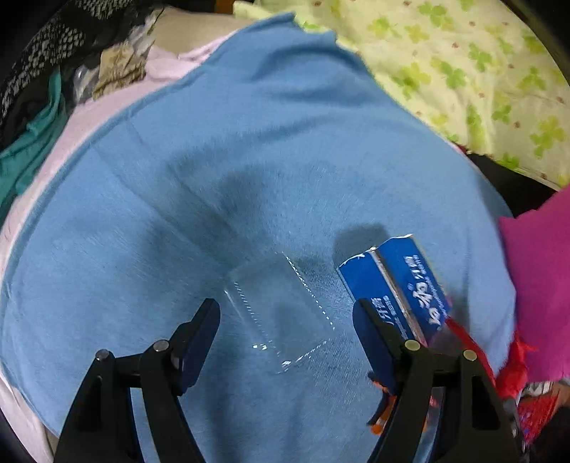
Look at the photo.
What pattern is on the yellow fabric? green leafy print
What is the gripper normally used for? It is used to grasp and move objects.
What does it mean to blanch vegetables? boil briefly, then cool quickly
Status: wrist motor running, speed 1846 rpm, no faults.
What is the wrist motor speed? The wrist motor speed is 1846 rpm.
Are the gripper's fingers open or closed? open
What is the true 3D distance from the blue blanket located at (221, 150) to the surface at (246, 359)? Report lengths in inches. 7.7 in
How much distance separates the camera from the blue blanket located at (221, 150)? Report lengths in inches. 8.1 in
